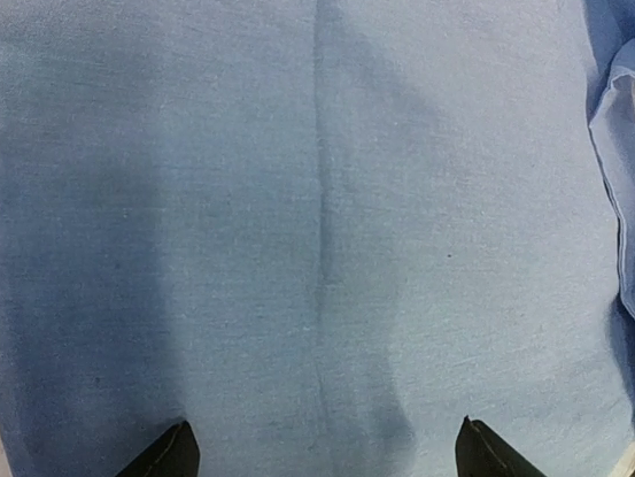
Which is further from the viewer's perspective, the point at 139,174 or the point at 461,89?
the point at 461,89

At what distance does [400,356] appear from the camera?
0.122 meters

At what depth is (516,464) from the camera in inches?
2.53

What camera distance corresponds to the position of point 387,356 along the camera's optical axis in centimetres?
12.0

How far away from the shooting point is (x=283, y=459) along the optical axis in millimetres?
107

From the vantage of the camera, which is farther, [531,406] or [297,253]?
[531,406]

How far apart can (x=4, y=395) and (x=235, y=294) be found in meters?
0.072

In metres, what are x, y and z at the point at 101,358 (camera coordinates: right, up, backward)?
(-0.055, -0.030, -0.086)

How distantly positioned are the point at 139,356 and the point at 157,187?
44mm

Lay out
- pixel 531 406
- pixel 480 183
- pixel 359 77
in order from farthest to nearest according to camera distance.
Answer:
1. pixel 531 406
2. pixel 480 183
3. pixel 359 77

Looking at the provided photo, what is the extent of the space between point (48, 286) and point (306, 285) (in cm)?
7.0

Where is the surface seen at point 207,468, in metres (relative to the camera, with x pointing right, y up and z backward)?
(-0.033, -0.067, -0.097)

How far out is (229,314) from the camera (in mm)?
100

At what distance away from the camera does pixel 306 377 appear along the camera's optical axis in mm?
109

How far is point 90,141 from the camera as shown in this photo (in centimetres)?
8.3

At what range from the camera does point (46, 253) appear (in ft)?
0.261

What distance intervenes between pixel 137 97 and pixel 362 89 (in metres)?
0.066

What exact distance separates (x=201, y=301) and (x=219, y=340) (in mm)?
12

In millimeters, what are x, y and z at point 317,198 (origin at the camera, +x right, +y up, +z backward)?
(0, 11, -109)

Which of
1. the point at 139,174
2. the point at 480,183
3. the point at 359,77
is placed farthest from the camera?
the point at 480,183

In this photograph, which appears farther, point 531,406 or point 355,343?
point 531,406

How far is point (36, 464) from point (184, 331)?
0.062m

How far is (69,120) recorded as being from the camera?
0.264 ft
